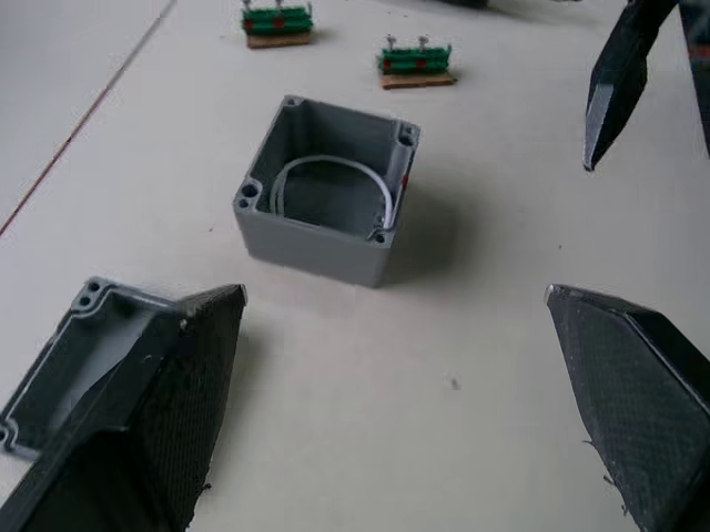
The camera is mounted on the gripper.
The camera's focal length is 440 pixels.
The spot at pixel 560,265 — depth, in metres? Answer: The camera is separated from the spot at pixel 560,265 by 0.228 meters.
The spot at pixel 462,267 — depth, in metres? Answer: The camera is separated from the spot at pixel 462,267 by 0.225 meters.
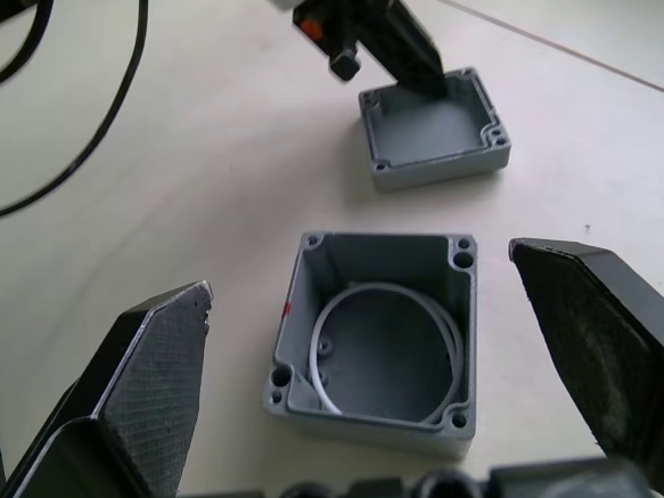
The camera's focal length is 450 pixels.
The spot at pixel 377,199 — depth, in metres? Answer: The camera is separated from the spot at pixel 377,199 by 0.262 meters.
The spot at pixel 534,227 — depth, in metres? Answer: The camera is separated from the spot at pixel 534,227 by 0.229 meters.
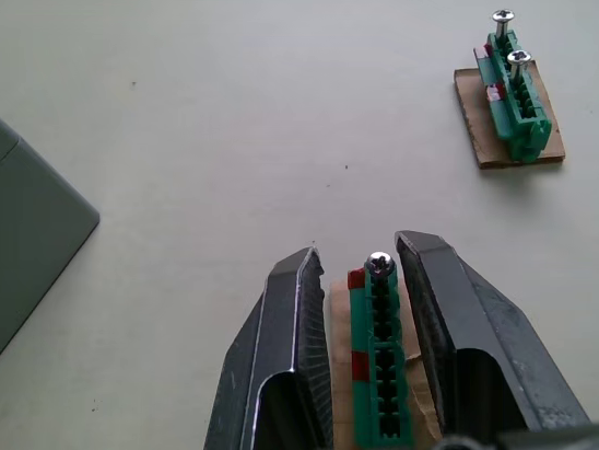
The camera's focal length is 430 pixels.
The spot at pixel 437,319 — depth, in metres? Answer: The camera is separated from the spot at pixel 437,319 by 0.070 meters.
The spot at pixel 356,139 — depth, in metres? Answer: The camera is separated from the spot at pixel 356,139 by 0.138 meters.
